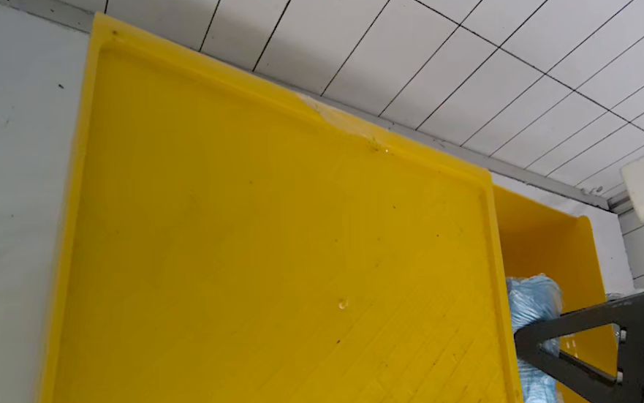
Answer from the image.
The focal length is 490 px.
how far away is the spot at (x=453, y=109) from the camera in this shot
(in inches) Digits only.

24.7

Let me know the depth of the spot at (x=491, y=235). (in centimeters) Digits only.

26.8

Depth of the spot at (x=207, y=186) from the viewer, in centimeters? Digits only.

20.2

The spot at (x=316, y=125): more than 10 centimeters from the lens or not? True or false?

true

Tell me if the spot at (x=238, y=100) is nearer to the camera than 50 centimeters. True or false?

true

